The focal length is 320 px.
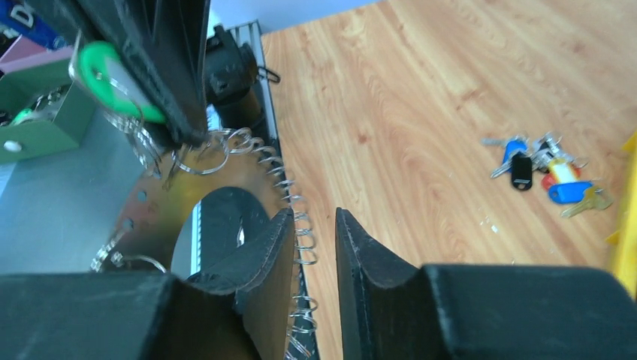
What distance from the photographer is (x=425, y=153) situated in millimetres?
416

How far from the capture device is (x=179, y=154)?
0.125m

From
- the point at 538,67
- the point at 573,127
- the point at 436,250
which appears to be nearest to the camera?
the point at 436,250

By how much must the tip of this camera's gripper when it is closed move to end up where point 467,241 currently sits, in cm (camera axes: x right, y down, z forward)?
(16.8, 5.0, 19.2)

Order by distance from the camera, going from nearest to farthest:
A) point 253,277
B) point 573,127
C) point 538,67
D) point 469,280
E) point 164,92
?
point 469,280
point 253,277
point 164,92
point 573,127
point 538,67

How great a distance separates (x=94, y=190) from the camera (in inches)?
19.17

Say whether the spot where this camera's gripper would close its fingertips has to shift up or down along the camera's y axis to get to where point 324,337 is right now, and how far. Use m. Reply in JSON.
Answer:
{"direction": "down", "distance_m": 0.139}

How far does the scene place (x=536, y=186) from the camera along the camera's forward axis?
14.22 inches

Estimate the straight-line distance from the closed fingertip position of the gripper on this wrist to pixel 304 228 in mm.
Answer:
238

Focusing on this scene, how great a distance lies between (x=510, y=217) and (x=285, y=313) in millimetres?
320

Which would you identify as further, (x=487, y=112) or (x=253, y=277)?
(x=487, y=112)

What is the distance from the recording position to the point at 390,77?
1.681 ft

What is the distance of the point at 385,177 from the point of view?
1.336 feet

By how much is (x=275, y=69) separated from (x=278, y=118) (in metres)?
0.130

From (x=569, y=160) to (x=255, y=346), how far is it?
0.430 metres

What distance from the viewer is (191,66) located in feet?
0.417

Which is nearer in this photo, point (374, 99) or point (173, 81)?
point (173, 81)

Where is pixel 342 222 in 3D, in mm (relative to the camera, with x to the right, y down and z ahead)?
(10, 16, 120)

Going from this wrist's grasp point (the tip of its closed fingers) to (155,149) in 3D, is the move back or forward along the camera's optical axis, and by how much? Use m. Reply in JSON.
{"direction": "back", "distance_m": 0.032}

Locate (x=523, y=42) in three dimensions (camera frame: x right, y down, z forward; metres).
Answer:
(0.326, -0.213, 0.500)

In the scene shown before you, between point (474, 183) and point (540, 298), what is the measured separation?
384mm

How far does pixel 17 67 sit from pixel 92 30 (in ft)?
2.491

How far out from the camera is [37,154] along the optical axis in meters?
0.552

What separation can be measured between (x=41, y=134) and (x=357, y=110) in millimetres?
512

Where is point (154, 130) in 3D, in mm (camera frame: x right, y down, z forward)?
(-57, -17, 113)

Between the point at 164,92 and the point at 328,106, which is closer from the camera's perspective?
the point at 164,92

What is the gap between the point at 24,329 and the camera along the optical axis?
0.101ft
